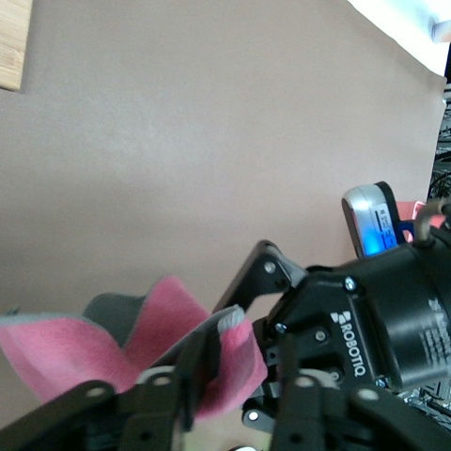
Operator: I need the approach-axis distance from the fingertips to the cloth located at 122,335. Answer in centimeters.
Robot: 2.0cm
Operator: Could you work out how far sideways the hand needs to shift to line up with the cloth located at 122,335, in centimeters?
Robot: left by 6.2cm
